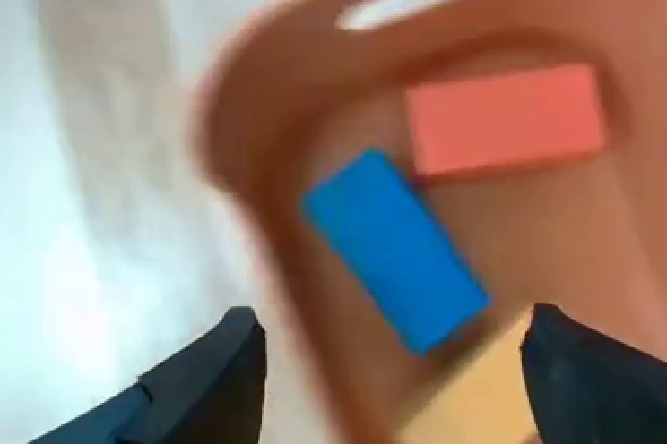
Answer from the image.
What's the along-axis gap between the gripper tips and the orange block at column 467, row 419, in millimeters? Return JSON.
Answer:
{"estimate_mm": 51}
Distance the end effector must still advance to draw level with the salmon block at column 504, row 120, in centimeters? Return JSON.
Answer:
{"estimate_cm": 9.0}
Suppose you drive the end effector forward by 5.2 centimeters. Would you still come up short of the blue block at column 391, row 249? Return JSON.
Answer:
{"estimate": true}
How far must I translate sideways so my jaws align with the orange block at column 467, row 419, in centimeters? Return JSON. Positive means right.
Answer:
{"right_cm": 2.9}
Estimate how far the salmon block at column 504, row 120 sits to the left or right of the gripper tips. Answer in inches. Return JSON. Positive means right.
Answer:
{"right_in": 1.7}
